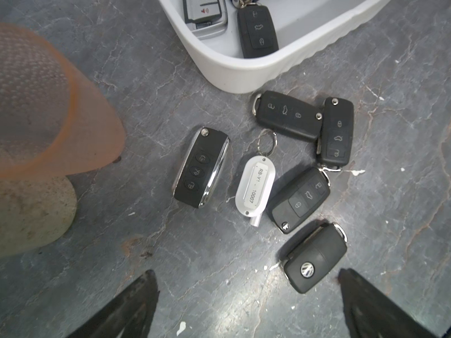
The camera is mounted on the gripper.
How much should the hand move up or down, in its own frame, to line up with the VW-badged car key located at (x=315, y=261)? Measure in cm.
Down: 5.8 cm.
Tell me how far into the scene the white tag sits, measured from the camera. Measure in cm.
Approximately 17.5 cm.
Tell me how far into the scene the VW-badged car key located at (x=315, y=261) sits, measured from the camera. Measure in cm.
Approximately 17.2 cm.
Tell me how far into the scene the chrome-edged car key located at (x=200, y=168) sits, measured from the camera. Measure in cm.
Approximately 16.1 cm.
